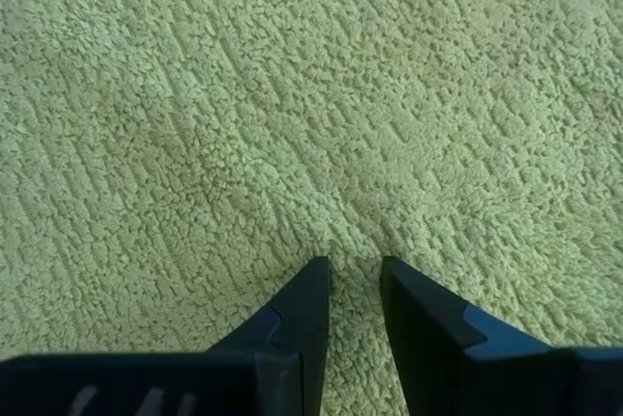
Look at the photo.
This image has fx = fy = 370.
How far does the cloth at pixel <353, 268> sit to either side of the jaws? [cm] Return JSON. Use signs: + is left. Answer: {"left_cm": 0.1}
